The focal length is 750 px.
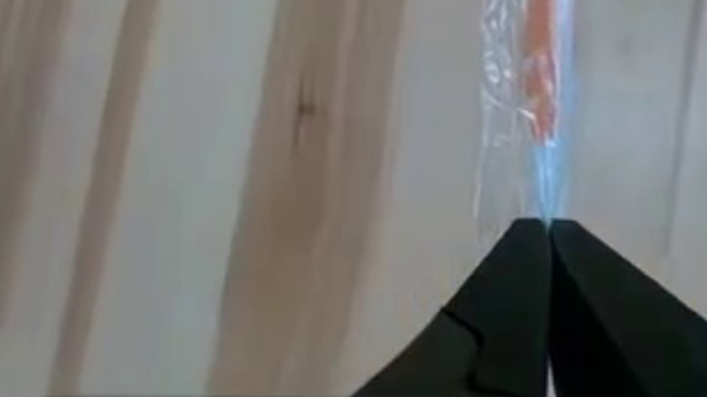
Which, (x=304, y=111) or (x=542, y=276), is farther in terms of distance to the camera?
(x=304, y=111)

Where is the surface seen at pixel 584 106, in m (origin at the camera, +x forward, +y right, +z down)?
(0.228, 0.073, -0.029)

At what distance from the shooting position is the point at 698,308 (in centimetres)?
23.0

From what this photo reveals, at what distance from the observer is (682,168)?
0.227 metres

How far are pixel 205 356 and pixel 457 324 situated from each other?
176 mm

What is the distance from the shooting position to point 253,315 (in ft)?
0.776

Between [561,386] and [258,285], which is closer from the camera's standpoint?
[561,386]

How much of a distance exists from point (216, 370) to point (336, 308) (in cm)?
3.9

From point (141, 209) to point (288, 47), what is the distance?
0.065 metres

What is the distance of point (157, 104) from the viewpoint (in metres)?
0.234

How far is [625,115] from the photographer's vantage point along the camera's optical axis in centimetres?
22.7

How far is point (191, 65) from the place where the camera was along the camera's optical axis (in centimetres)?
23.3

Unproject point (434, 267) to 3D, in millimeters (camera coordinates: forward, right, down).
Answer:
(233, 26, 21)

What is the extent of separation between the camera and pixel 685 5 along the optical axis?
0.736ft

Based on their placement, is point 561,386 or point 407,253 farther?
point 407,253

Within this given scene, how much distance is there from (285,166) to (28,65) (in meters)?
0.081

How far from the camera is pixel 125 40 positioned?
0.766ft

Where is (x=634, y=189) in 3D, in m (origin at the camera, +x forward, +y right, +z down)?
(0.228, 0.089, -0.002)

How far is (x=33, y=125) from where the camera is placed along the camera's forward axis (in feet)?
0.775

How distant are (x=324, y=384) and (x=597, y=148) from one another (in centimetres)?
11.1

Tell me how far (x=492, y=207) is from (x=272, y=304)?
2.86 inches
